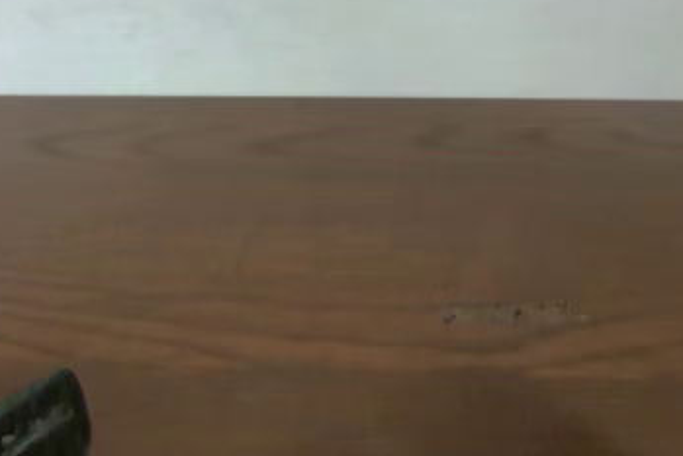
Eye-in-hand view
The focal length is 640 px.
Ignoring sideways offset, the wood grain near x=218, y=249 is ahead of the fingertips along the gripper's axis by 28.4 cm.
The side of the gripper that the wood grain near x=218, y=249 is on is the left.
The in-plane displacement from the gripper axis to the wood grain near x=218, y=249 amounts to 11.1 cm to the left and 13.0 cm down.
